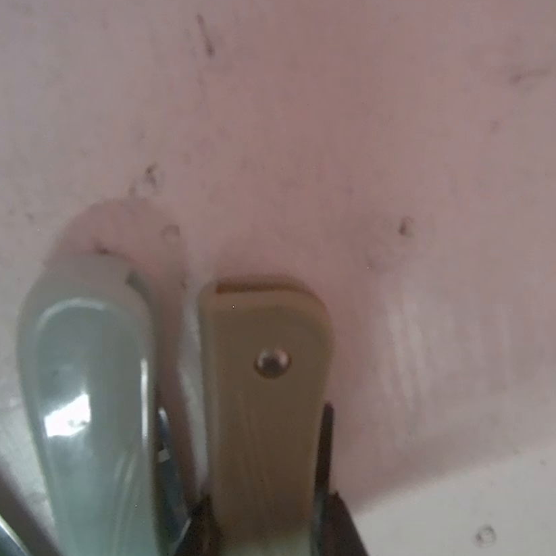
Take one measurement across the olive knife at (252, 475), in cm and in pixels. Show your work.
Real size ≈ 1.9 cm
Opposite edges: (208, 478), (318, 472)
Size in pixels = √((318 − 208)² + (478 − 472)²) = 110 px
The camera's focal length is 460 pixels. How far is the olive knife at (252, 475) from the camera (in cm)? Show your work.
Depth = focal length × real size / size in pixels = 460 × 1.9 / 110 = 7.9 cm
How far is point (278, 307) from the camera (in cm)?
7.2
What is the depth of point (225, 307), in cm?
7.2
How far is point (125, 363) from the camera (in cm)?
7.2
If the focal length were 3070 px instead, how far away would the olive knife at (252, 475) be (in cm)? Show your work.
Depth = focal length × real size / size in pixels = 3070 × 1.9 / 110 = 53.0 cm
